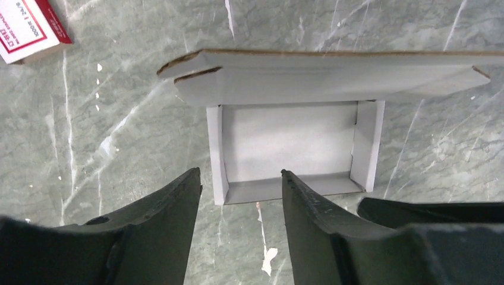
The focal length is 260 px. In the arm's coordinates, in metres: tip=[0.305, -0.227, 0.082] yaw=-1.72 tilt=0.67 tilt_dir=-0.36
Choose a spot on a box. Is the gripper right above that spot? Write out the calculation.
Box: pixel (34, 35)
Where the gripper would land: (230, 145)
Error right in the picture ≈ -0.126 m
Error up in the picture ≈ 0.080 m
Picture right, in the arm's axes = (cos(yaw), sin(yaw)) = (cos(-1.72), sin(-1.72)) = (-0.149, -0.989)
Picture up, in the arm's axes = (-sin(yaw), cos(yaw)) = (0.989, -0.149)
Move = error right · picture right + error up · picture up = -0.126 · (-0.149, -0.989) + 0.080 · (0.989, -0.149) = (0.098, 0.113) m
New position = tip + move = (0.305, -0.227) + (0.098, 0.113) = (0.403, -0.114) m
Distance to move = √(0.098² + 0.113²) = 0.150 m
Lined up (within 0.02 m)? 0.150 ≥ 0.02, so no
